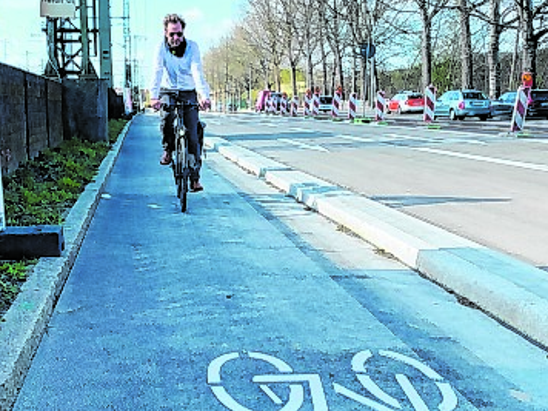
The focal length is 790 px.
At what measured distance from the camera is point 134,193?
11099mm

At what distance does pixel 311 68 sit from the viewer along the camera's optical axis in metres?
74.1

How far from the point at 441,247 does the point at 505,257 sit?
19.9 inches

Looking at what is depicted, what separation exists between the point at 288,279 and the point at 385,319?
115cm

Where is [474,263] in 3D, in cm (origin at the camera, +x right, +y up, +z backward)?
(139, -41, -559)

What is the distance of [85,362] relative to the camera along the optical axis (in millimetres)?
3936

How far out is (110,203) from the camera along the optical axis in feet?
32.5

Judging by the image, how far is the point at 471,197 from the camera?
10069 mm

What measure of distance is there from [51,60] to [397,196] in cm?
1142

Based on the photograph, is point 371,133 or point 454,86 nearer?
point 371,133

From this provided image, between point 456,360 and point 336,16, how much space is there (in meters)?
59.4

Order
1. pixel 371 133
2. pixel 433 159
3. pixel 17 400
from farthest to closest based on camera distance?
pixel 371 133 → pixel 433 159 → pixel 17 400

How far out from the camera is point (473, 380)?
3.71m

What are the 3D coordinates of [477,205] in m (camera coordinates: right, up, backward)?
(2.36, 0.00, -9.38)

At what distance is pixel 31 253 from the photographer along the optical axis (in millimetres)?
5732

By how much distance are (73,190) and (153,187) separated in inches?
91.7

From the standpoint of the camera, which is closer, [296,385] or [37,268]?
[296,385]

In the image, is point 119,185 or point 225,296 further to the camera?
point 119,185

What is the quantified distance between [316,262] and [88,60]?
48.0ft

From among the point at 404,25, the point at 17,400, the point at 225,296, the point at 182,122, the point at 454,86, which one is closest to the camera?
the point at 17,400

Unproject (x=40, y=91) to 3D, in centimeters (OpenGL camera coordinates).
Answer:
(-395, 193, -1328)

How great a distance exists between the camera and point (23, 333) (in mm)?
3895

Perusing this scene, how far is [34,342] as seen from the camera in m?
4.06
